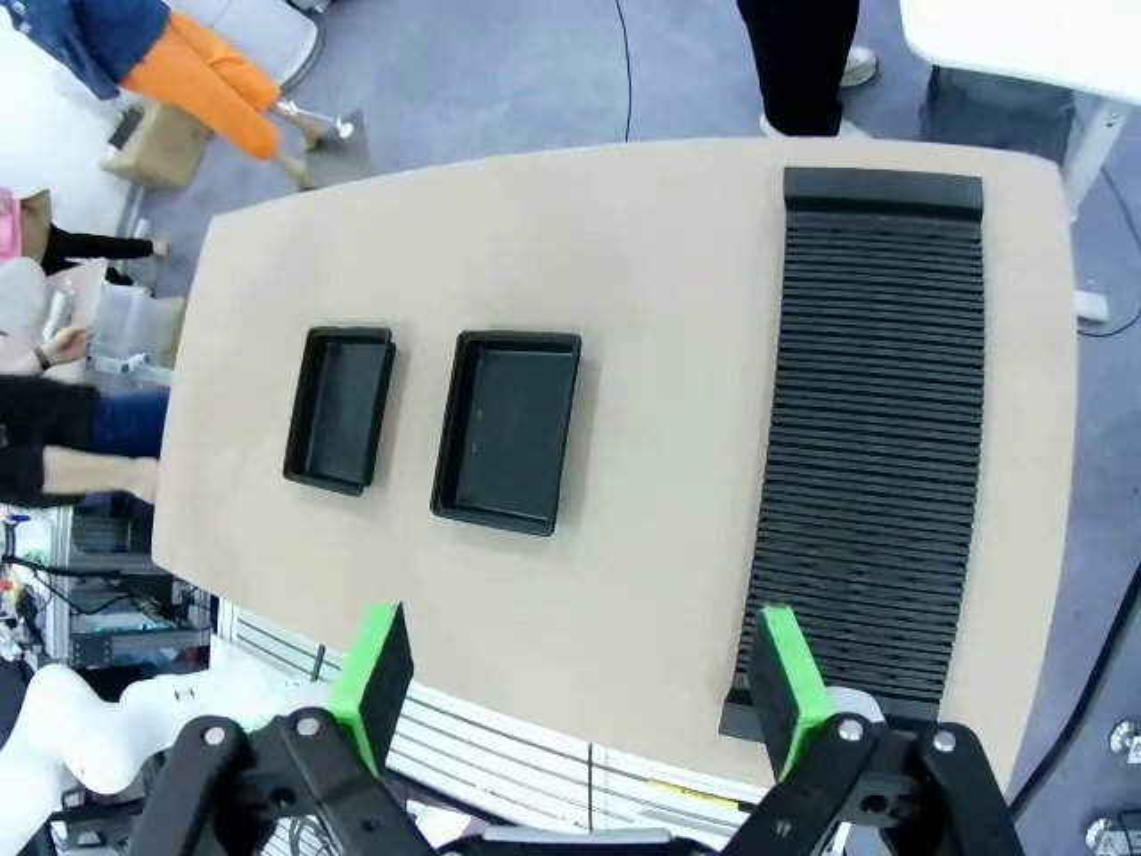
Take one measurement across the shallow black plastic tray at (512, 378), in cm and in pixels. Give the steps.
Physical span ≈ 12.5 cm
Edges: (445, 418), (565, 436)
Span in pixels = √((565 - 445)² + (436 - 418)²) = 121 px
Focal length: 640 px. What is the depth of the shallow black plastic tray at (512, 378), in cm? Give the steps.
Depth = focal length · physical span / span in pixels = 640 · 12.5 / 121 = 66.1 cm
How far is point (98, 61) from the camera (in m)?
1.242
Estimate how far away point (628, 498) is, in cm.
57.8
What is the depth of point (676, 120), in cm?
157.1
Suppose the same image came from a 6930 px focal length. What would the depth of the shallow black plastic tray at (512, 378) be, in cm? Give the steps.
Depth = focal length · physical span / span in pixels = 6930 · 12.5 / 121 = 715.9 cm
